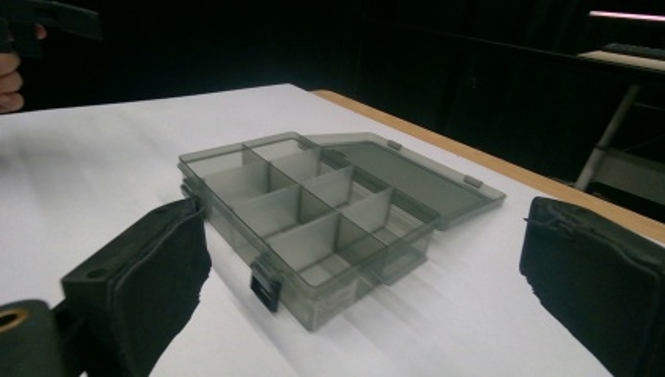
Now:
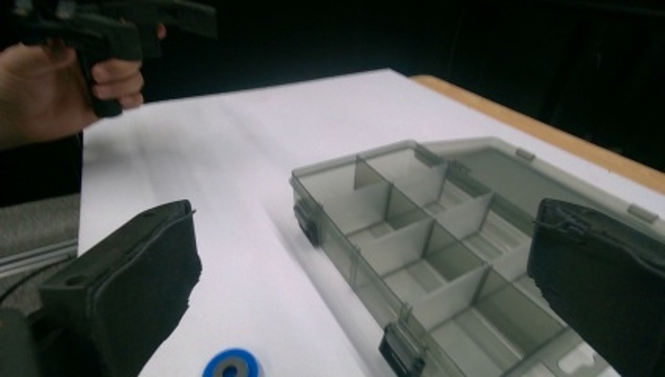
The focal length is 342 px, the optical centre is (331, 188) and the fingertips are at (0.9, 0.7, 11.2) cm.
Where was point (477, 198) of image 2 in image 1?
[339, 170]
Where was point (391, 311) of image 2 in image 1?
[256, 252]
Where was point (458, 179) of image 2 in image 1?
[331, 161]
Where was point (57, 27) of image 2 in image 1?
out of view
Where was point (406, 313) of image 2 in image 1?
[268, 250]
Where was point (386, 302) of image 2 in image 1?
[254, 246]
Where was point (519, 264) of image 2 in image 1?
[372, 217]
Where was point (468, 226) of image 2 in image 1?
[338, 197]
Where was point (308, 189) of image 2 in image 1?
[194, 170]
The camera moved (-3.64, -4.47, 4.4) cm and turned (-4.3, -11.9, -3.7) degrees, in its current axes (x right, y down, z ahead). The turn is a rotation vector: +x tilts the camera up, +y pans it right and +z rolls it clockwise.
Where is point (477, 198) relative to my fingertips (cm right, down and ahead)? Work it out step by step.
Match in image 1: (339, 170)
Lens distortion: small
With the camera's turn undone = (339, 170) rotated by (4.3, 11.9, 3.7) degrees = (414, 146)
Shift in x = 414 - 477 = -63 px
Pixels from centre = 414 - 331 = 83 px
Depth = (focal length × move right - pixels from centre × move ahead) / shift = (342 × (-3.64) - 83 × 4.4) / (-63) = (-1244.88 - 365.2) / (-63) = -1610.08 / (-63) = 25.6 cm
Right of the camera = (x - centre x) × depth / focal length = (477 - 331) × 25.6 / 342 = 10.9 cm
Down from the camera = (y - centre y) × depth / focal length = (198 - 188) × 25.6 / 342 = 0.7 cm
Offset = (right, down, depth) - fingertips = (10.9, 0.7, 25.6) - (0.9, 0.7, 11.2) = (10.0, 0.0, 14.4) cm
Is that point where the fingertips would close? no
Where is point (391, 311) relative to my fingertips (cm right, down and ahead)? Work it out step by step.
Match in image 1: (256, 252)
Lens distortion: small
With the camera's turn undone = (256, 252) rotated by (4.3, 11.9, 3.7) degrees = (326, 222)
Shift in y = 222 - 311 = -89 px
Pixels from centre = 222 - 188 = 34 px
Depth = (focal length × move down - pixels from centre × move ahead) / shift = (342 × (-4.47) - 34 × 4.4) / (-89) = (-1528.74 - 149.6) / (-89) = -1678.34 / (-89) = 18.9 cm
Right of the camera = (x - centre x) × depth / focal length = (391 - 331) × 18.9 / 342 = 3.3 cm
Down from the camera = (y - centre y) × depth / focal length = (311 - 188) × 18.9 / 342 = 6.8 cm
Offset = (right, down, depth) - fingertips = (3.3, 6.8, 18.9) - (0.9, 0.7, 11.2) = (2.4, 6.1, 7.7) cm
Is that point where the fingertips would close? no
